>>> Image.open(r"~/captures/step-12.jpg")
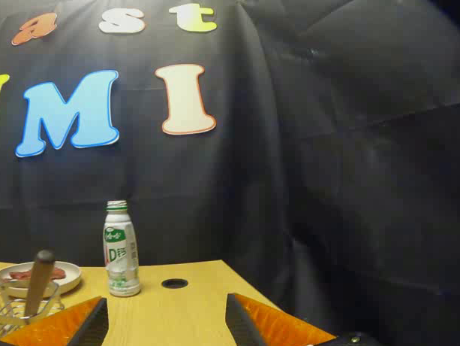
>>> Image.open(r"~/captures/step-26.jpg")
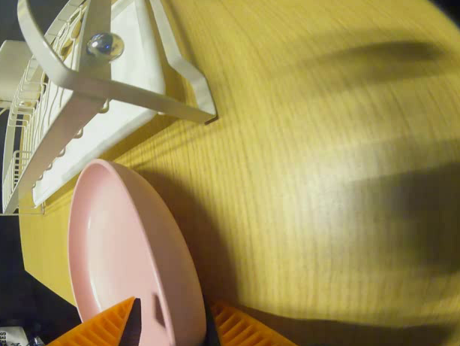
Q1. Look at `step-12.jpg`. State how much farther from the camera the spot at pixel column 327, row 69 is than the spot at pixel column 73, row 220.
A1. Approximately 0.109 metres

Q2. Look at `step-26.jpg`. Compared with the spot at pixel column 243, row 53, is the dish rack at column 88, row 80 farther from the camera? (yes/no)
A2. No

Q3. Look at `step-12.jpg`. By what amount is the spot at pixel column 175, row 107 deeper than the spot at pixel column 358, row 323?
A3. Approximately 0.271 metres

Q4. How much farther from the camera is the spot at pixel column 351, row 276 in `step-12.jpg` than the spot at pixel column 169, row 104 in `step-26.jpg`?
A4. 0.415 metres

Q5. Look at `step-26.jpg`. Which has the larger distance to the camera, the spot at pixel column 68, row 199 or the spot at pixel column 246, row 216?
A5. The spot at pixel column 68, row 199

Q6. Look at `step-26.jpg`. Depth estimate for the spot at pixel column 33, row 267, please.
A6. Approximately 0.407 metres

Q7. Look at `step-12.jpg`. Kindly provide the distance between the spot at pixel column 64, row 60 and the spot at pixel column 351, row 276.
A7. Approximately 1.207 metres

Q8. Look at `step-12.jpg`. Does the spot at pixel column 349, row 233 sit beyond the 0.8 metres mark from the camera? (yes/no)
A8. No

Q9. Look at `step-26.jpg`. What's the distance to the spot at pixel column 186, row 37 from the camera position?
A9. Approximately 0.169 metres

